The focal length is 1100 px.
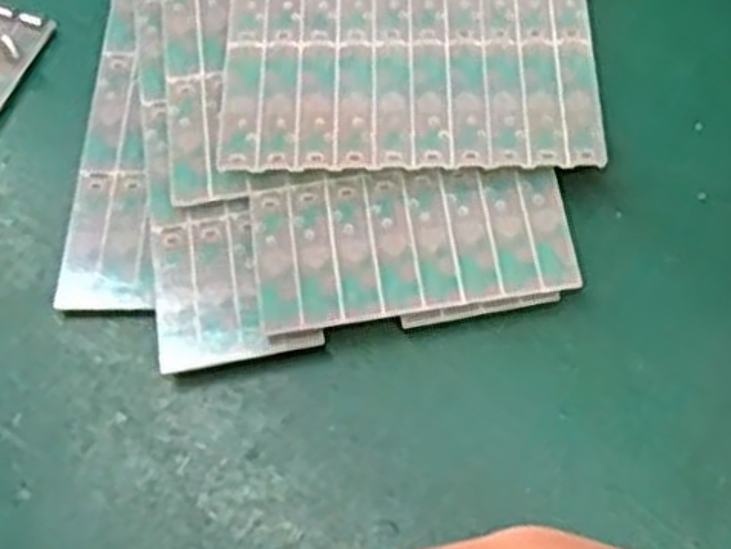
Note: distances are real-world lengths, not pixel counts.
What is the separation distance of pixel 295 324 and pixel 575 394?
0.187ft

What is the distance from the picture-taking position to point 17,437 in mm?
227

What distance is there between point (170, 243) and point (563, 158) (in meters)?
0.08

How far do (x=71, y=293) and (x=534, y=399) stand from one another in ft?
0.32

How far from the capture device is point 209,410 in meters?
0.23

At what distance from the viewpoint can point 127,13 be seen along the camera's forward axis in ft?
0.86

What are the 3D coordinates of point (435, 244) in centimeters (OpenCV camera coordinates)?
(1.5, -0.7, 22.5)

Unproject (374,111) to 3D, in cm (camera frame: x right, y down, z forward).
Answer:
(0.2, -3.5, 23.1)

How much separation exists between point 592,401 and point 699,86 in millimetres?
81

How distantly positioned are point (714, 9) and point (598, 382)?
101mm

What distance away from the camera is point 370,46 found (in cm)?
23.9

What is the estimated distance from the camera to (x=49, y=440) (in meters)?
0.23

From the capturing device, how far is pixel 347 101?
233 mm

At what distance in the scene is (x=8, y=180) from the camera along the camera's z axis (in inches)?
9.96

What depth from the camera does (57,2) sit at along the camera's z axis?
272 mm

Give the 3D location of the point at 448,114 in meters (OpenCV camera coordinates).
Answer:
(0.018, -0.034, 0.231)

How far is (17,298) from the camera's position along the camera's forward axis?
0.788ft
